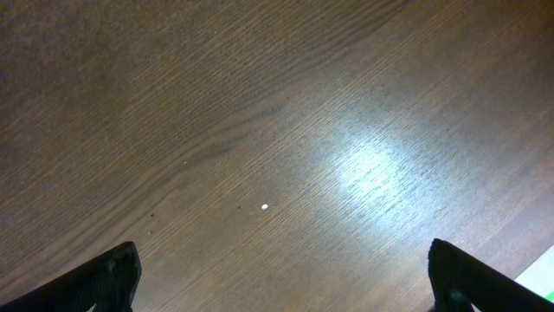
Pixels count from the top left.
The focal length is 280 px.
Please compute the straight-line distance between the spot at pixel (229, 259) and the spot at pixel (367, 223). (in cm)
Approx. 13.8 cm.

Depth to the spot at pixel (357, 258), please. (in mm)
Approx. 286 mm.

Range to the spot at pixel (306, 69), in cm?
Approx. 22.8 cm.

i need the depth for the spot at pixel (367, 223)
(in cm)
Approx. 27.9 cm.

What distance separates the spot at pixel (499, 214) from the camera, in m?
Approx. 0.328 m.

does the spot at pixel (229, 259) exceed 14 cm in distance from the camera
Yes.

